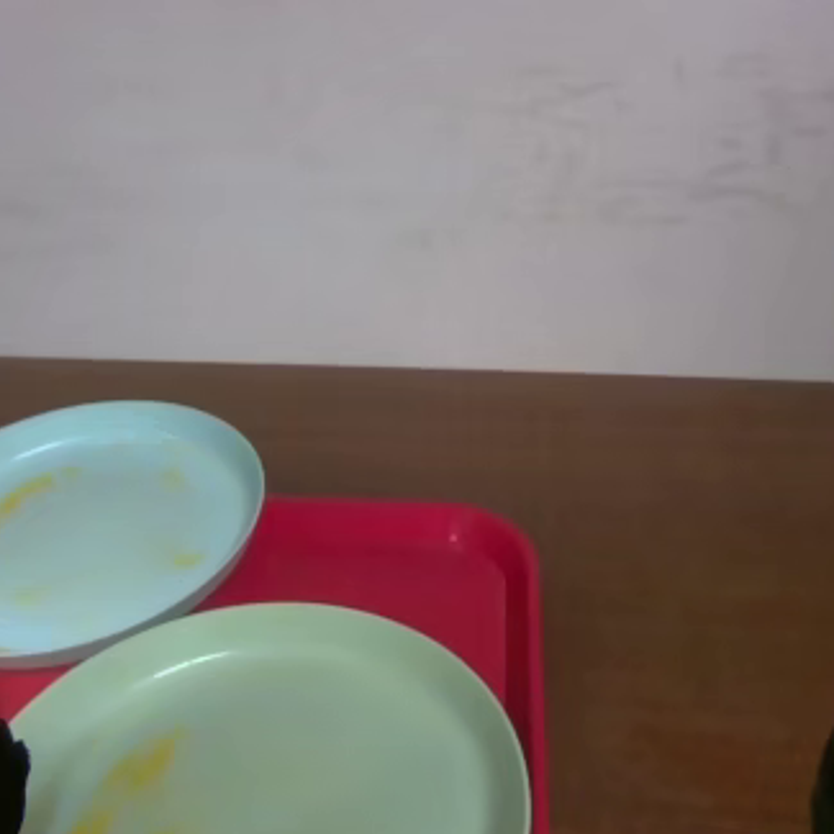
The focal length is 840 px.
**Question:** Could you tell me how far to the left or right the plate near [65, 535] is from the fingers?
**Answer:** Left by 18.0 cm.

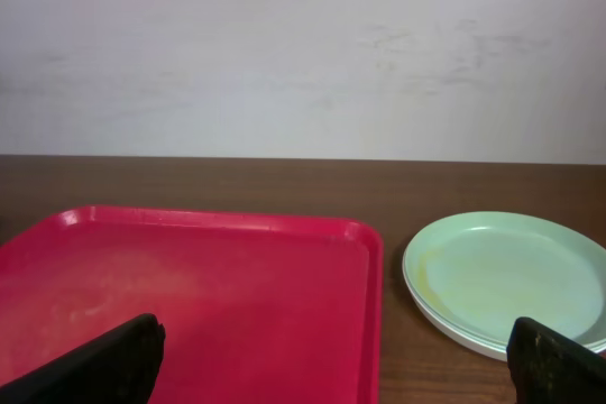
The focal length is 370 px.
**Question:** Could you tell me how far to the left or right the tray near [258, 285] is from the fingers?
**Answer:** Left by 7.4 cm.

